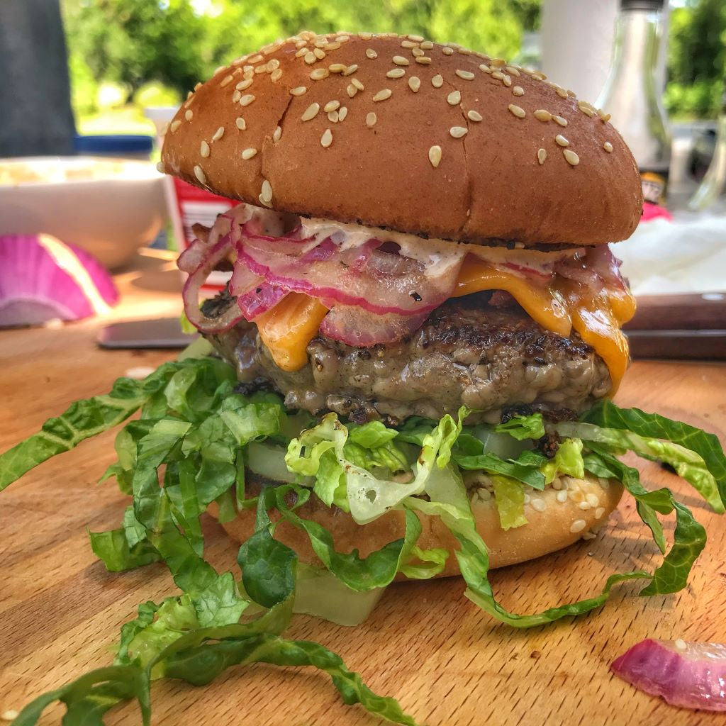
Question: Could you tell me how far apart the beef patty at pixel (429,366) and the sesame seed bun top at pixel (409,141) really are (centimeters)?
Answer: 5.1 cm

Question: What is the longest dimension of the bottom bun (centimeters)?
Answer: 8.8 cm

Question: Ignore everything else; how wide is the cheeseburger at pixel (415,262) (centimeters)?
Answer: 10.4 cm

